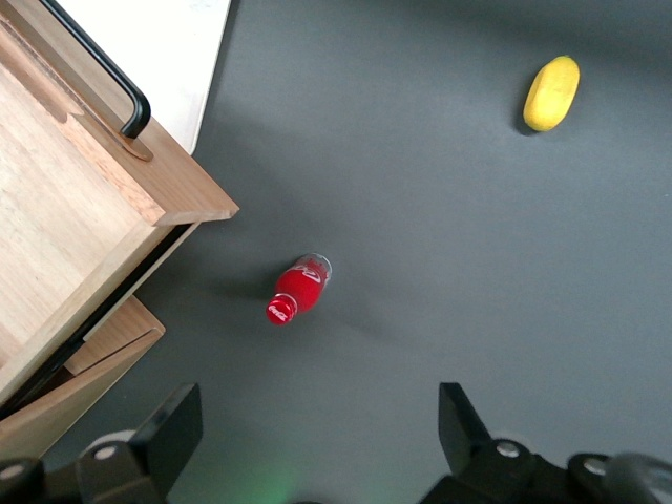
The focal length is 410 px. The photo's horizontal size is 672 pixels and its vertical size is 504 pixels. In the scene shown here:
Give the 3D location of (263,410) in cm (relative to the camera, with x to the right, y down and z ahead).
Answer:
(-12.4, 25.2, 64.4)

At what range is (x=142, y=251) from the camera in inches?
12.74

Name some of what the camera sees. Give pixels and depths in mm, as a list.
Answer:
- yellow lemon [552,93]: 470 mm
- drawer [64,209]: 380 mm
- red bottle [297,292]: 442 mm

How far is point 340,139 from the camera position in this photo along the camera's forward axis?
0.553 meters

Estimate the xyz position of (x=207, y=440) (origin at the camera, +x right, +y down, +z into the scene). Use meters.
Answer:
(-0.221, 0.312, 0.666)

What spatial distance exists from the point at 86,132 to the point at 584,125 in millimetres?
554

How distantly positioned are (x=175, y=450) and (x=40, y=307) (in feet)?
1.229

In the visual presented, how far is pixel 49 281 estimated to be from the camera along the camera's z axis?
0.395 metres

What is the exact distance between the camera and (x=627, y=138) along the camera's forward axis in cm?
51.8

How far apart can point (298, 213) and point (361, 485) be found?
45.1 centimetres

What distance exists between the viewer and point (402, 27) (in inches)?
20.47

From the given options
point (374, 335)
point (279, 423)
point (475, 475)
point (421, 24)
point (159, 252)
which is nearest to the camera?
point (475, 475)

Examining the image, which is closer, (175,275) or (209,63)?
(209,63)

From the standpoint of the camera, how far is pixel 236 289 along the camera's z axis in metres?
0.610

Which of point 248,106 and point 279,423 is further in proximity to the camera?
point 279,423

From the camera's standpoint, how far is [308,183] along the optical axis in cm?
56.9

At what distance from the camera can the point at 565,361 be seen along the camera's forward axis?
1.904 feet

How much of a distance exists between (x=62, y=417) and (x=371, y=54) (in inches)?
24.01
